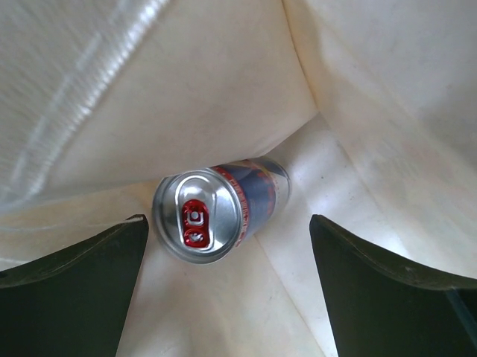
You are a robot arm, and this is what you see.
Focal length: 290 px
The left/right gap between the gripper fingers and the can at (206, 208) measures 1 centimetre to the left.
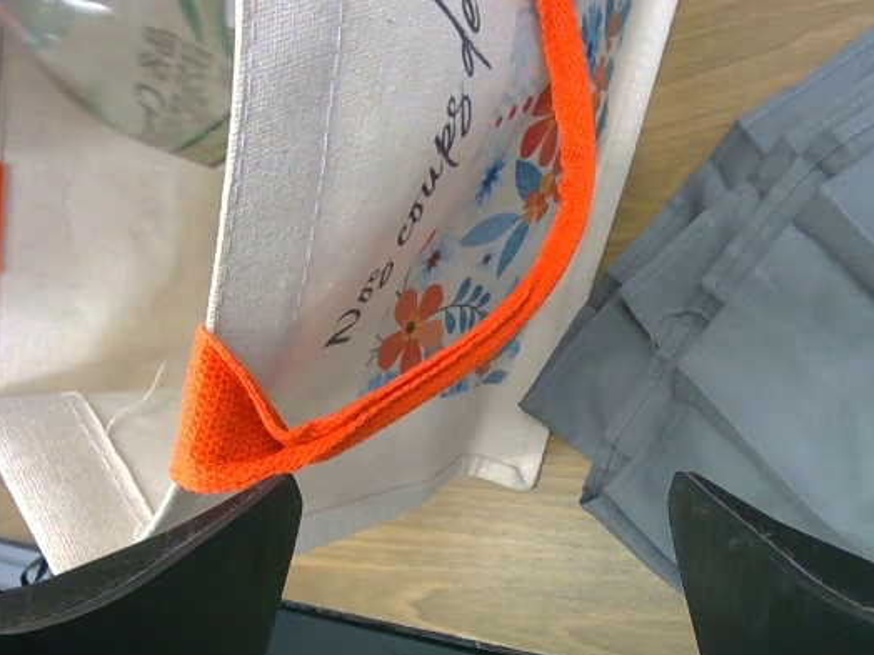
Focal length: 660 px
The left/right gap between the gripper fingers and the green-capped Chang bottle at (144, 62) measures 13 centimetres to the left.
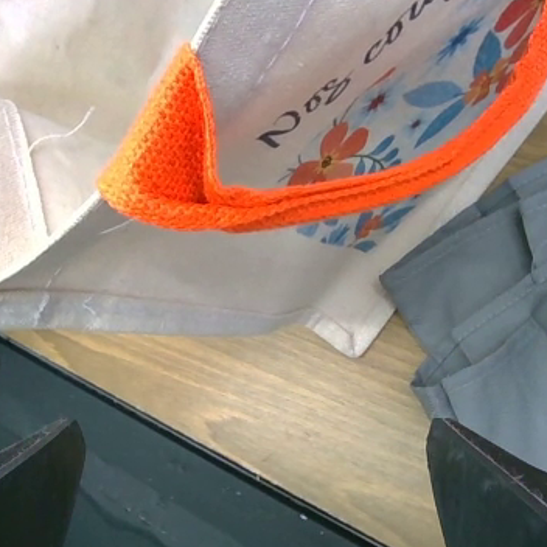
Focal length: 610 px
The left/right gap between the gripper fingers and the canvas bag at (350, 94) measures 3 centimetres to the right.
